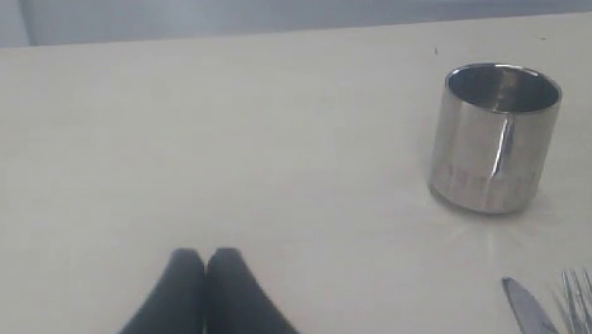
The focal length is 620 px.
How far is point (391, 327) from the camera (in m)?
0.339
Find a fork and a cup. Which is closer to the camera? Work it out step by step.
Fork: pixel (590, 310), depth: about 33.8 cm
Cup: pixel (488, 179), depth: about 39.1 cm
Comparison: 33.8 < 39.1
Closer to the camera: fork
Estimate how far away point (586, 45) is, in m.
0.621
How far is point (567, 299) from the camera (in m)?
0.346
